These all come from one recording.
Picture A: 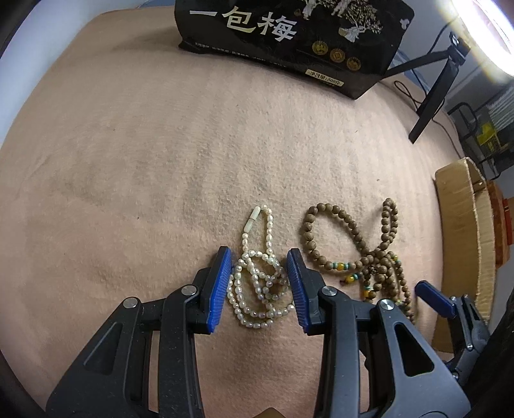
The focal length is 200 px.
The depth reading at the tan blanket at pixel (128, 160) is 12 centimetres.
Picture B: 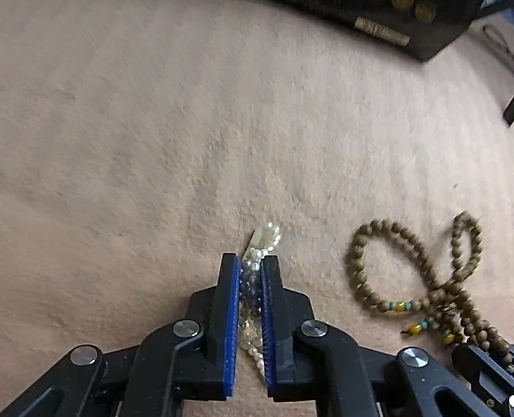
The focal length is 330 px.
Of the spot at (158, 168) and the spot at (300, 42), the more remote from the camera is the spot at (300, 42).
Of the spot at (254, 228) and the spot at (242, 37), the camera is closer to the spot at (254, 228).
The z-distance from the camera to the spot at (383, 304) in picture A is 6 centimetres.
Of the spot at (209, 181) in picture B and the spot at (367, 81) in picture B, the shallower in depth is the spot at (209, 181) in picture B.
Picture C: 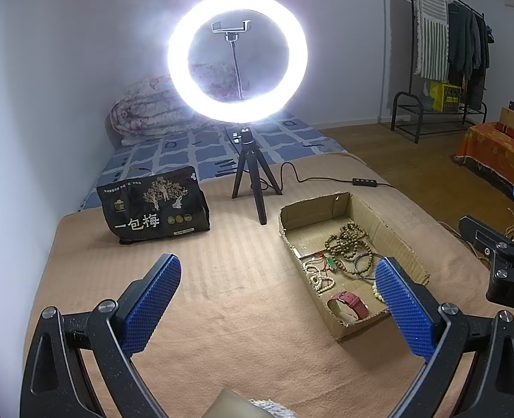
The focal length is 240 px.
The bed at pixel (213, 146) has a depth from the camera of 95 centimetres.
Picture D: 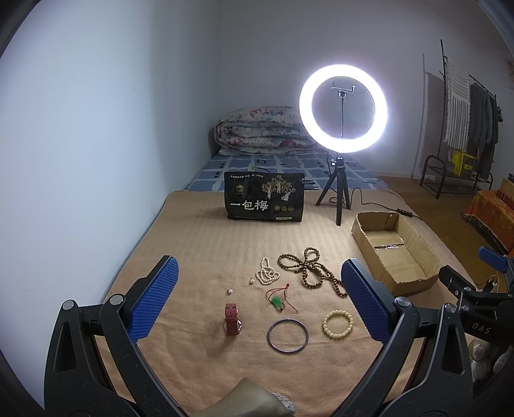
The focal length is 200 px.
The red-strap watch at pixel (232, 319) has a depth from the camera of 27 centimetres.
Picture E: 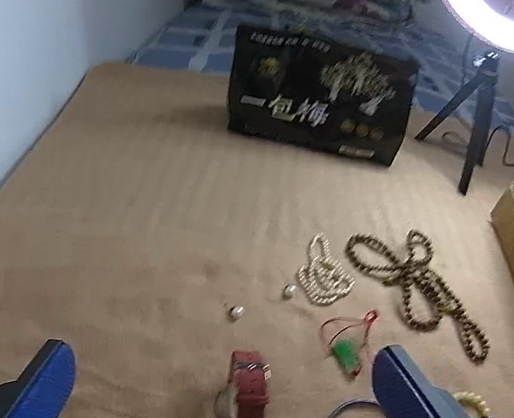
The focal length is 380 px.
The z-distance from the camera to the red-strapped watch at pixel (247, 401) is 20 centimetres.
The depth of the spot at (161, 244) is 35 centimetres.
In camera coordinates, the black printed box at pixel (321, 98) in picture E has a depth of 47 centimetres.
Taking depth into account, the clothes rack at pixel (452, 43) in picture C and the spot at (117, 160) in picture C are 272 centimetres apart.
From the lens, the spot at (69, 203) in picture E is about 37 centimetres away.
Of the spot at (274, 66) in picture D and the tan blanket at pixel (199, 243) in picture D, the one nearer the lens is the tan blanket at pixel (199, 243) in picture D.
